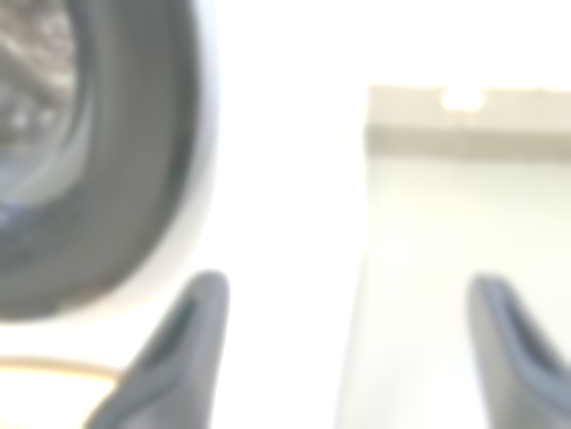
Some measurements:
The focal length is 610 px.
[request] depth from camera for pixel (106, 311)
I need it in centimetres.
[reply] The range from the camera to pixel (106, 311) is 52.8 cm.
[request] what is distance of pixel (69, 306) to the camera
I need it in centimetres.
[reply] Relative to the camera, pixel (69, 306) sits at a depth of 46.7 cm.
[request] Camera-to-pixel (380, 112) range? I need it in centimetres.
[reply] Seen from the camera, pixel (380, 112) lies at a depth of 119.2 cm.
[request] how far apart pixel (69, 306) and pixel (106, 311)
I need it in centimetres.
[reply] The actual distance between pixel (69, 306) and pixel (106, 311) is close to 6.2 cm.
